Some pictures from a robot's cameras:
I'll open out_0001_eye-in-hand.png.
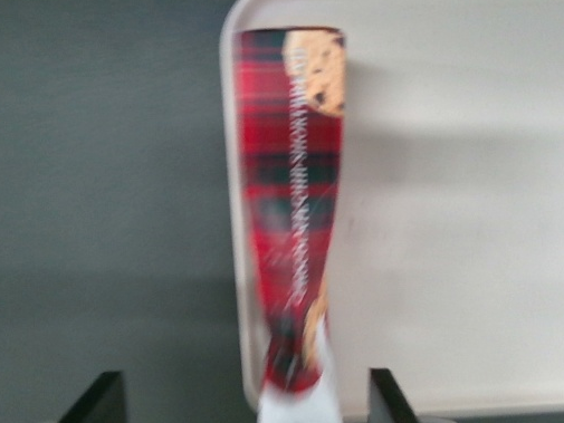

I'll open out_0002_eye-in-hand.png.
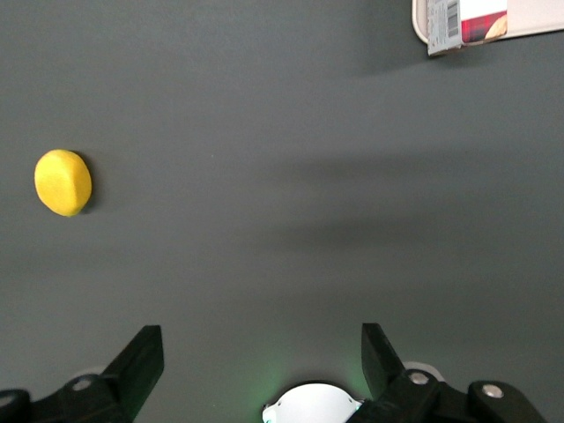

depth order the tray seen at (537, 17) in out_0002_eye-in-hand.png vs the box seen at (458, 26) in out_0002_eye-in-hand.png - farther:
tray
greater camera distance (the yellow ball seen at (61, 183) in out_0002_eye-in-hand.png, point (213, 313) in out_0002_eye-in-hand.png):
point (213, 313) in out_0002_eye-in-hand.png
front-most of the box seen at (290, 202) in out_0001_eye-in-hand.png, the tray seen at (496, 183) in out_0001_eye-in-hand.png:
box
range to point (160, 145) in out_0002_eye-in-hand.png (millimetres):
439
